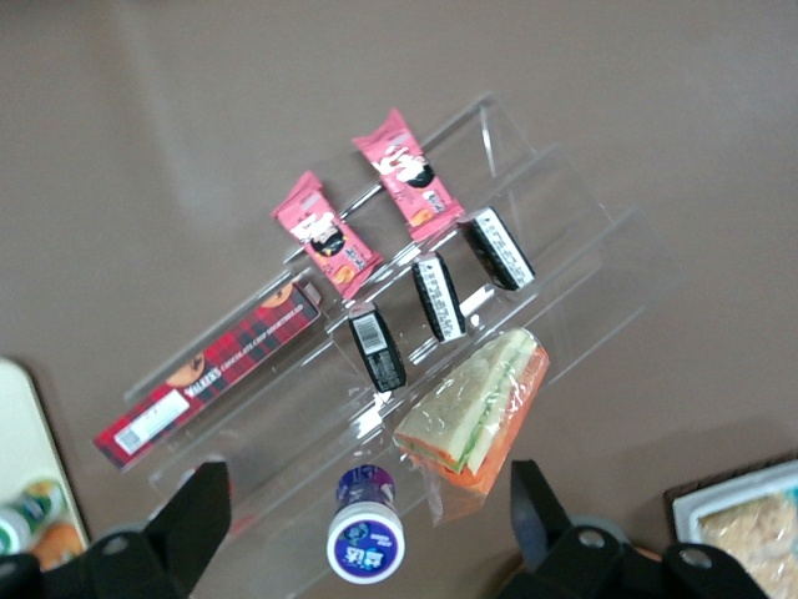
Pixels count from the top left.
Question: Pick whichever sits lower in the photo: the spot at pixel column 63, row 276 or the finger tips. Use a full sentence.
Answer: The finger tips are lower in the photo.

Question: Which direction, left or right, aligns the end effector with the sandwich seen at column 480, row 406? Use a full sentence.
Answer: The lateral correction needed for the sandwich seen at column 480, row 406 is to the right.

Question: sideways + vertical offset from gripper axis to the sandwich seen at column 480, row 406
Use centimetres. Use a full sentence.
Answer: In the gripper frame, pointing the fingers straight at the sandwich seen at column 480, row 406 calls for a shift of 6.3 centimetres to the right and 4.5 centimetres down.

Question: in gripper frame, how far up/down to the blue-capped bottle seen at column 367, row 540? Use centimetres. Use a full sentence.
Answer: The gripper's vertical error to the blue-capped bottle seen at column 367, row 540, expressed in its own frame, is 13.9 centimetres down.

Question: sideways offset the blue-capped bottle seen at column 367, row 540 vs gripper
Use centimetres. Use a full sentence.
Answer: The lateral offset of the blue-capped bottle seen at column 367, row 540 from the gripper fingertips is 1.7 centimetres to the left.

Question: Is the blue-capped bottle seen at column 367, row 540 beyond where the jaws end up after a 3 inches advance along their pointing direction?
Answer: yes

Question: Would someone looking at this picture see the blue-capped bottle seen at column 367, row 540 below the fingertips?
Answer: Yes.

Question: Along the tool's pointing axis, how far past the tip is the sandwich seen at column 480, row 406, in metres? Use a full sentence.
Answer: Counting only the direction the gripper points, the sandwich seen at column 480, row 406 is ahead of the jaw tips by 0.182 metres.

